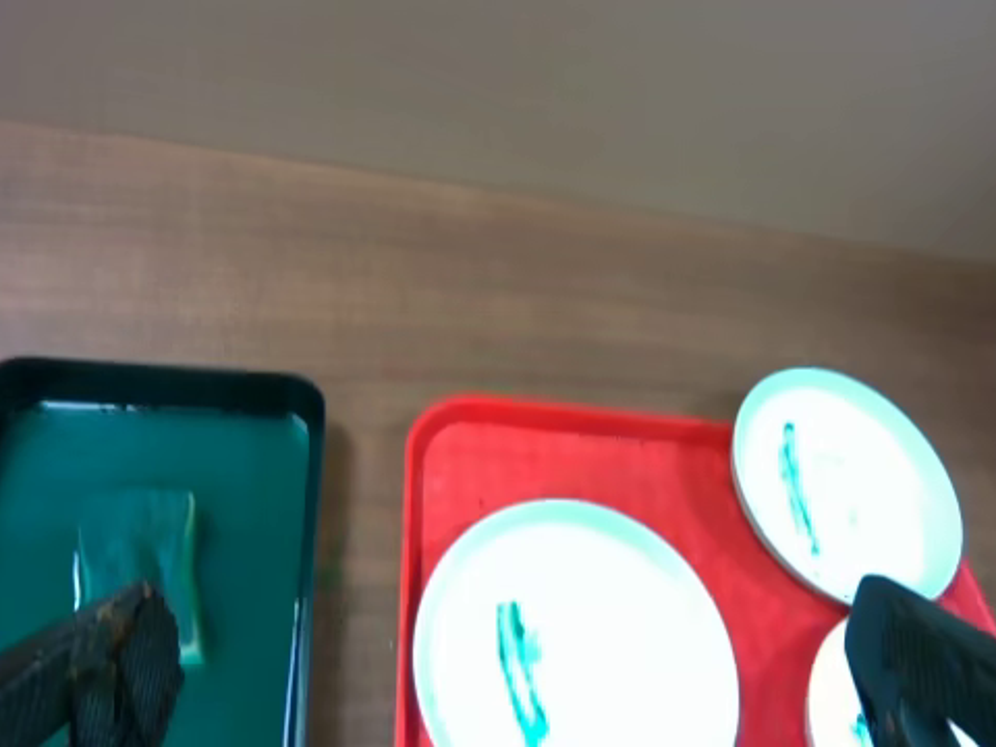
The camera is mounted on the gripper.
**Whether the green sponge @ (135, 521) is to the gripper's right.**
no

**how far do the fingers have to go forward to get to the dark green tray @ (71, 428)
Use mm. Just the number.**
265

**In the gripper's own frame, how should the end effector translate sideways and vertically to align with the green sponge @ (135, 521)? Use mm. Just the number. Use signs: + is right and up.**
-193, -146

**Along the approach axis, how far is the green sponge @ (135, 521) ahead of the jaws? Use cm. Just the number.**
20.3

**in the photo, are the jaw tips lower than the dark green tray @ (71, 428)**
yes

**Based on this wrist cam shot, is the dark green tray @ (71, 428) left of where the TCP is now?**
yes

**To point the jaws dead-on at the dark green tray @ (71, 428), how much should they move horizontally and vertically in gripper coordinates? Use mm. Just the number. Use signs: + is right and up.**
-258, -127

